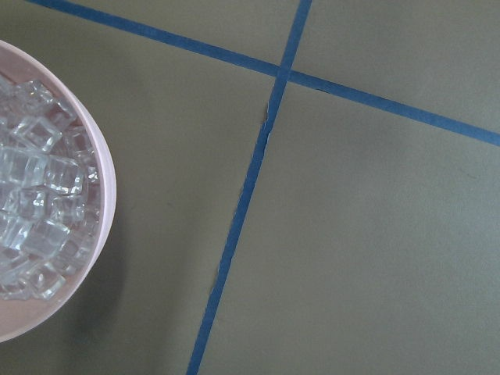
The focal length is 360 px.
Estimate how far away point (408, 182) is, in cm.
31.9
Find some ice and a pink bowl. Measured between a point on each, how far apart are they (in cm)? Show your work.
Ice: at (65, 173), depth ≈ 26.5 cm
Pink bowl: at (19, 316), depth ≈ 24.2 cm
Difference in the image plane ≈ 9.9 cm
Depth difference = 26.5 - 24.2 = 2.3 cm
Distance = sqrt(difference in the image plane^2 + depth difference^2) = sqrt(9.9^2 + 2.3^2) = 10.2 cm
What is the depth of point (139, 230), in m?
0.320
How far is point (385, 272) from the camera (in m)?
0.324
